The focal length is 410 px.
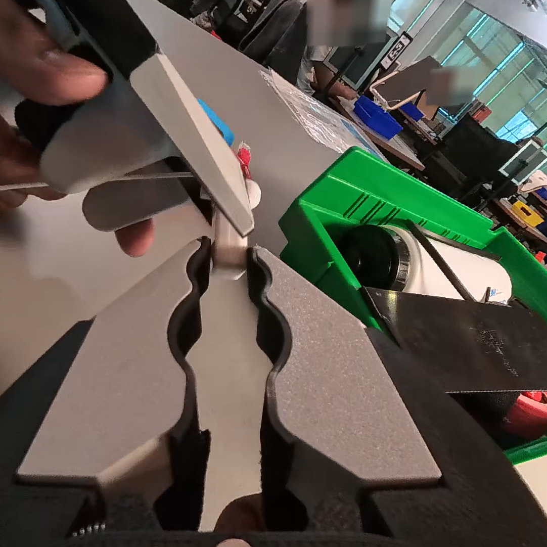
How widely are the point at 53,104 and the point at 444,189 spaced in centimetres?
431.7

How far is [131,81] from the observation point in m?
0.131

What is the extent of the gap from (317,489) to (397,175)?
301 millimetres

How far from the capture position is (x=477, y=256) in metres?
0.414

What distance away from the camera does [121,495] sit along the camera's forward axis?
6.0 centimetres

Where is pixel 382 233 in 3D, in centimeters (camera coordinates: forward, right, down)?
(32.0, 8.0, -3.0)

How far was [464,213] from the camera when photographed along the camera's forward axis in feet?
1.372

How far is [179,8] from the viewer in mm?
3924

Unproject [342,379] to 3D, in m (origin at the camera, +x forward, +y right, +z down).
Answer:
(0.084, 0.013, 0.022)

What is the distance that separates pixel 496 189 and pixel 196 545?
4316 mm

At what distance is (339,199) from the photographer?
0.325m

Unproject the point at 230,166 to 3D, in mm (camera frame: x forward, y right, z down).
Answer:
(144, -16, -38)

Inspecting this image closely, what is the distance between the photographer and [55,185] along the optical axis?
5.49 inches

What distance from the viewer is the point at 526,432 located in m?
0.298

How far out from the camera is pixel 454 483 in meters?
0.067
